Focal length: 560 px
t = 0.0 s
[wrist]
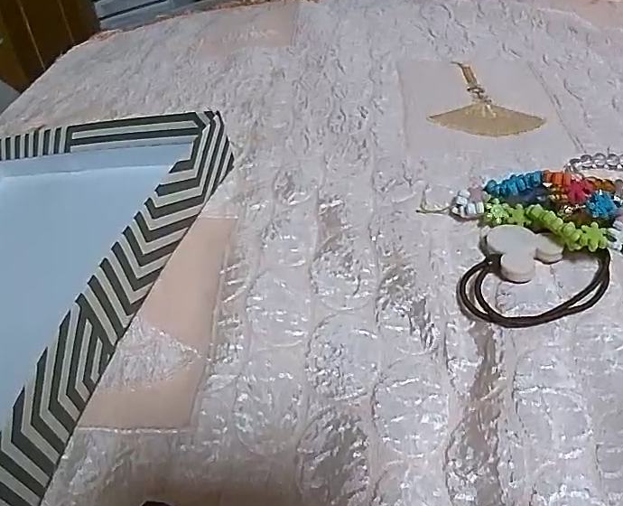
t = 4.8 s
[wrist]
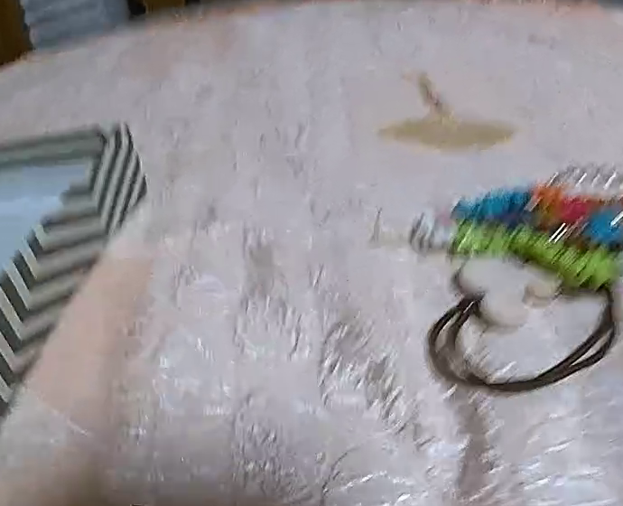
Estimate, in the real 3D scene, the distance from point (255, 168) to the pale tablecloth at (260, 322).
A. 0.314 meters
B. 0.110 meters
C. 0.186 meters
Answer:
B
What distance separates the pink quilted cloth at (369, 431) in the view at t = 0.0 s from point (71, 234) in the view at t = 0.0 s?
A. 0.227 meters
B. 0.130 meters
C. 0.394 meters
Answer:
A
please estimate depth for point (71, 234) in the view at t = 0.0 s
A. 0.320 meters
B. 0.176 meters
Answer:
A
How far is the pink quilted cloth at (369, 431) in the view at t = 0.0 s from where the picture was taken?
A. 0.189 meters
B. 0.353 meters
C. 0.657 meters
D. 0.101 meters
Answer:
A
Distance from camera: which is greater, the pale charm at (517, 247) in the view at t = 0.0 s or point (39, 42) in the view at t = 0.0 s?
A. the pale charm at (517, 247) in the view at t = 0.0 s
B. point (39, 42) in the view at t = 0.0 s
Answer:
B
